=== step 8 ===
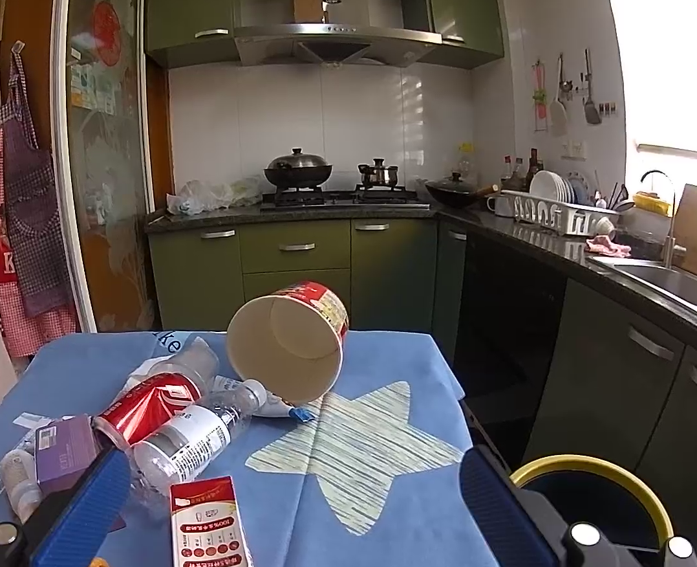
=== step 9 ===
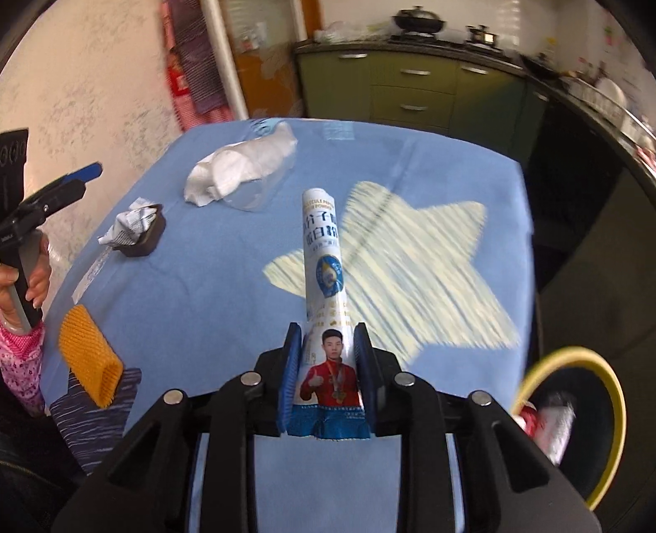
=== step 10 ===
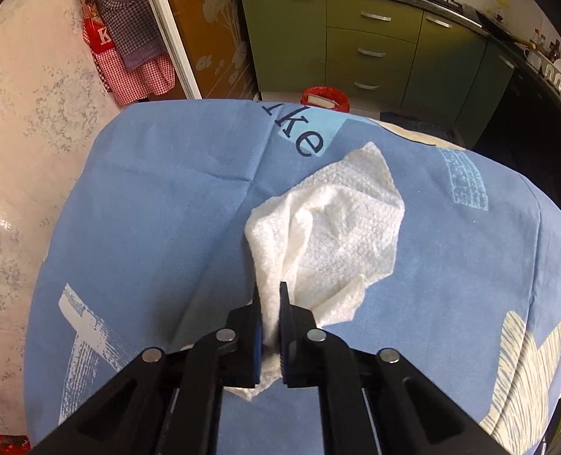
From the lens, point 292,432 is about 10 cm away.
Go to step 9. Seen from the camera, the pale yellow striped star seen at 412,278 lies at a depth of 19 cm.
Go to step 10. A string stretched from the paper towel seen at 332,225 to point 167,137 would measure 17 cm.
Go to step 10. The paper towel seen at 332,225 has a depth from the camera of 14 cm.
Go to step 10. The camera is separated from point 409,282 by 13 cm.
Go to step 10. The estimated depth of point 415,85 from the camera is 95 cm.
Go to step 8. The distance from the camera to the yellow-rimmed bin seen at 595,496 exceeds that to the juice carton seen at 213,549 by 16 cm.
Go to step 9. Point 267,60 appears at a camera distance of 90 cm.
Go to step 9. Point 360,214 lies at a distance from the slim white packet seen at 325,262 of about 13 cm.
